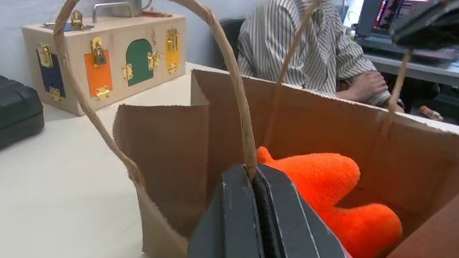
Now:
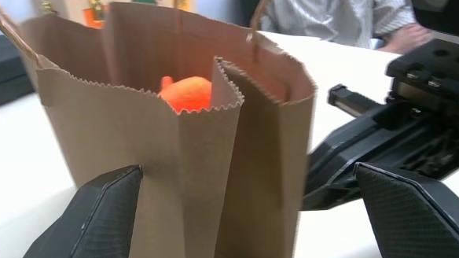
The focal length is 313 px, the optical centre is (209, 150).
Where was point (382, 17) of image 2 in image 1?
[344, 63]
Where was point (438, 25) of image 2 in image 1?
moved
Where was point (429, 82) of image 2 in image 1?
out of view
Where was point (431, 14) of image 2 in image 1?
moved
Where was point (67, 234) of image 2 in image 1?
on the gripper
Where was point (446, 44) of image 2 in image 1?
out of view
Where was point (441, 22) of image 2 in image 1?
moved
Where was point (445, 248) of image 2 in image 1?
on the gripper
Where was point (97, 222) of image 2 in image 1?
on the gripper
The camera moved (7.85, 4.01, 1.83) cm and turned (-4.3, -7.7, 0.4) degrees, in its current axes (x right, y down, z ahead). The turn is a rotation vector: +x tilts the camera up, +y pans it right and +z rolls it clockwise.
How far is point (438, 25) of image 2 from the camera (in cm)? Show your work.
Same point in image 1: it moved, so can't triangulate
Estimated depth ≈ 11.8 cm
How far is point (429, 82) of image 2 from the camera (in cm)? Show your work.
Same point in image 1: out of view, so can't triangulate
Estimated depth ≈ 12.9 cm
